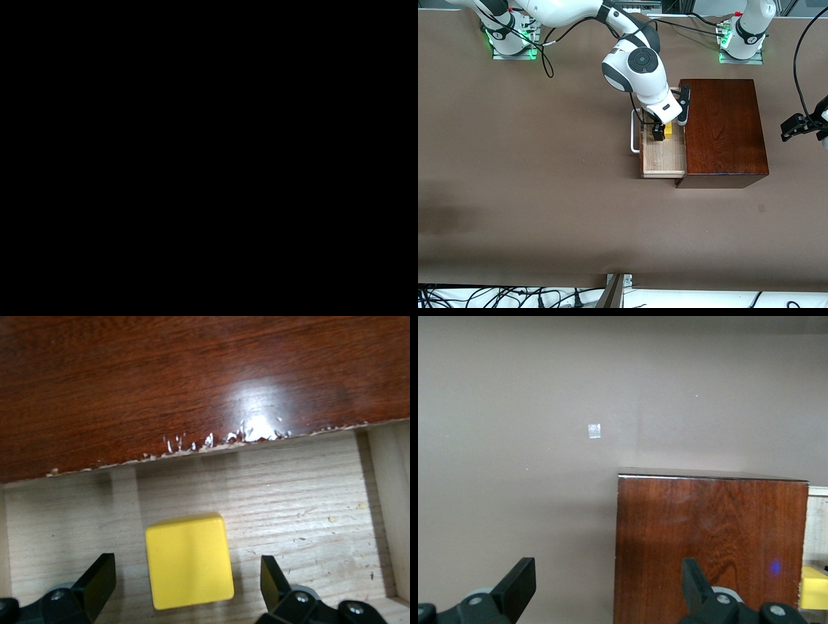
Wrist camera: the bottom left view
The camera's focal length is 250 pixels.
From the lens, the yellow block near (190, 560) is about 149 mm away.
